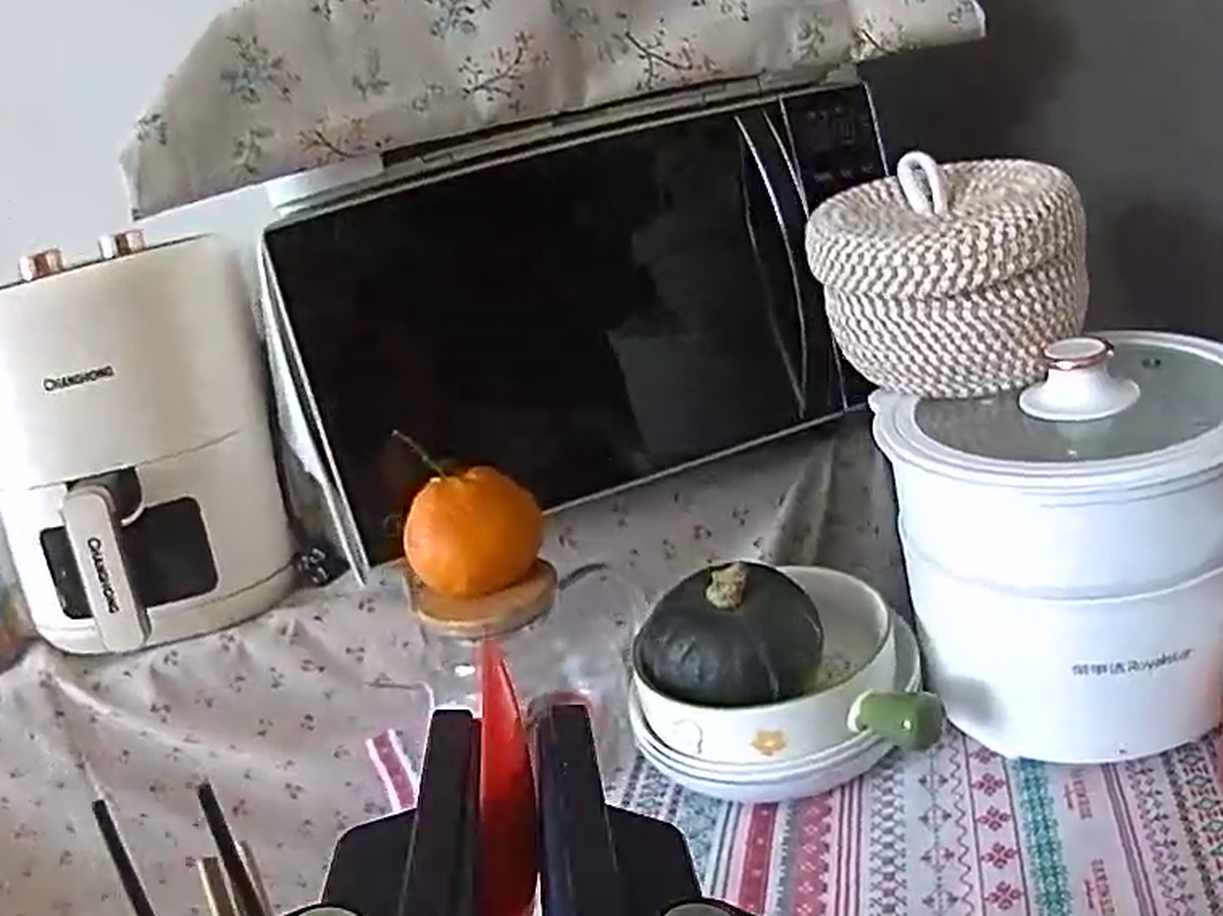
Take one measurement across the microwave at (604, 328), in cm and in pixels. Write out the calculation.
True size ≈ 25.9 cm
Endpoints: (541, 123), (651, 477)
Size in pixels = √((651 − 541)² + (477 − 123)²) = 371 px
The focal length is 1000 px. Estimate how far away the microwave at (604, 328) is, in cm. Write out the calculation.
Depth = focal length × true size ÷ size in pixels = 1000 × 25.9 ÷ 371 = 69.8 cm
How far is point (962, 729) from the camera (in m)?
0.50
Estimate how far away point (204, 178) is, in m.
0.53
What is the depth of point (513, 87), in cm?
58.8
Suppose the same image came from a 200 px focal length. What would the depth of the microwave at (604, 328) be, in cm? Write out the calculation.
Depth = focal length × true size ÷ size in pixels = 200 × 25.9 ÷ 371 = 14.0 cm
